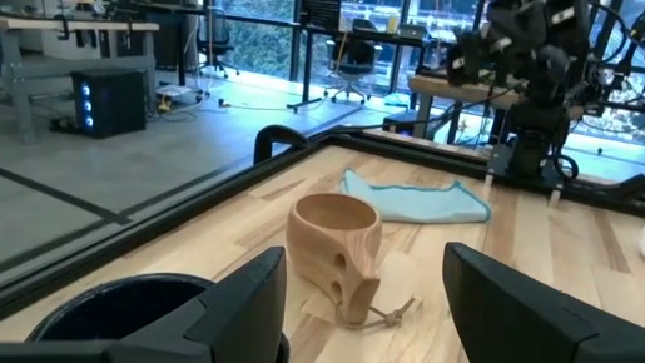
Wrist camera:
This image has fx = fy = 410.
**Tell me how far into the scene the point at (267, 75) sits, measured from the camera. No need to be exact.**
16 ft

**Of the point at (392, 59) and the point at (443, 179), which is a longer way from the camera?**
the point at (392, 59)

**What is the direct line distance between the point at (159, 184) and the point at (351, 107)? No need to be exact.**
8 ft

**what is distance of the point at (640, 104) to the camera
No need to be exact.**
6 ft

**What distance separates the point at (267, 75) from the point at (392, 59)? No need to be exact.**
5 ft

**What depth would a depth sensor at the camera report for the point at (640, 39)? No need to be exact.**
7 ft

